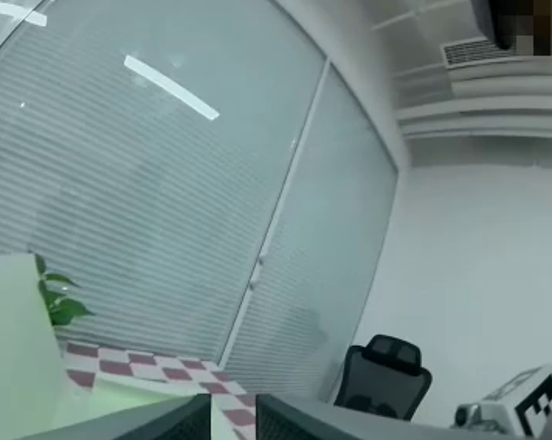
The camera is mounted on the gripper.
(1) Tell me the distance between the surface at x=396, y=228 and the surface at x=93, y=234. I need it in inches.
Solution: 81.4
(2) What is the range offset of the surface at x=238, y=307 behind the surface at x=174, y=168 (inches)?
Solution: 6.2
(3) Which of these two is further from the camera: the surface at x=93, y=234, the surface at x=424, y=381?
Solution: surface at x=424, y=381
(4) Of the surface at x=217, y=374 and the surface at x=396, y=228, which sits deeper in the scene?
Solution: surface at x=396, y=228
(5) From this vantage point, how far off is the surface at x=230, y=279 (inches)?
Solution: 33.1
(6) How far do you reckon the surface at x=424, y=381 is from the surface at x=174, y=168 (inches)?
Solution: 64.5
